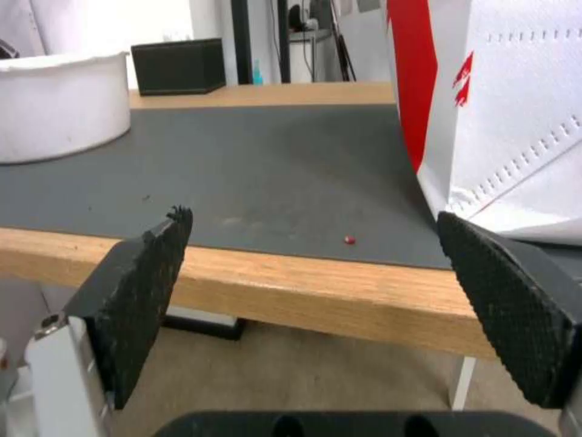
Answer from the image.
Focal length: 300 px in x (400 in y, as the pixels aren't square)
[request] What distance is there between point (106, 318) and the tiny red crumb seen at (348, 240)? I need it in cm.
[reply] About 19.3 cm, straight-line.
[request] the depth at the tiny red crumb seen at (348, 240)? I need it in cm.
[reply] Close to 24.1 cm.
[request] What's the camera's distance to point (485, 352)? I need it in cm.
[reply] Looks like 19.5 cm.
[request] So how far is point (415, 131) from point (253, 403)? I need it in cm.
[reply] The distance is about 98.2 cm.
